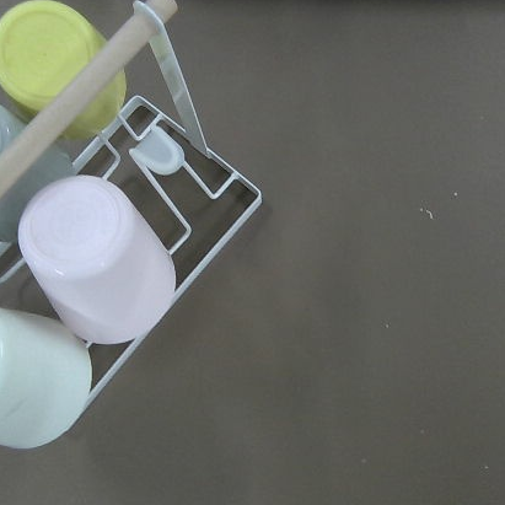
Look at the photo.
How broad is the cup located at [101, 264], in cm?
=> 5.9 cm
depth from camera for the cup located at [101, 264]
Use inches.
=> 10.6 in
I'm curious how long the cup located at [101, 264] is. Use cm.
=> 8.8 cm
